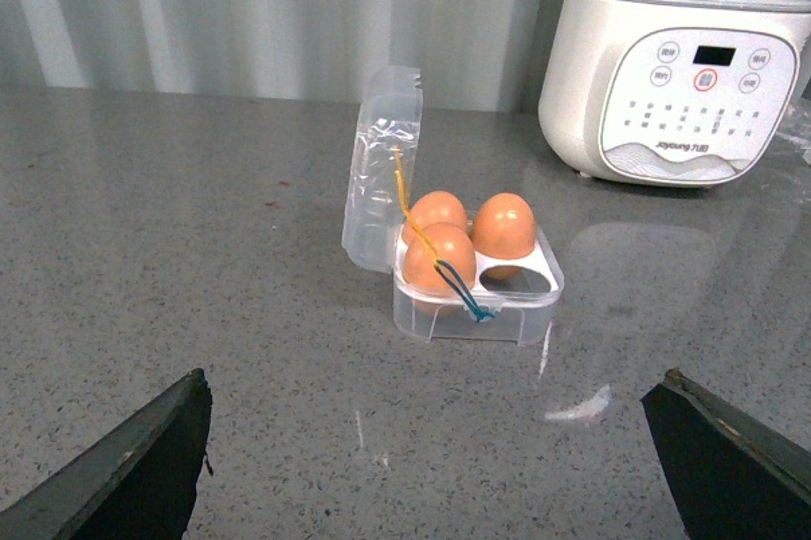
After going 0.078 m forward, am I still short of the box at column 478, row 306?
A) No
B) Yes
B
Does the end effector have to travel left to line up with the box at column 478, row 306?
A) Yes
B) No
B
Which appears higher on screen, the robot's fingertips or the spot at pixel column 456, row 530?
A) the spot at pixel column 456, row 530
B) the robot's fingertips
B
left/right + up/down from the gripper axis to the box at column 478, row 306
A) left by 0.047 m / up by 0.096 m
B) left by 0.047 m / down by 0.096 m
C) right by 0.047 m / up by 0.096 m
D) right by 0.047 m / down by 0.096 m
D
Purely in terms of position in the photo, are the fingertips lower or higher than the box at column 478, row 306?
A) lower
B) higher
A
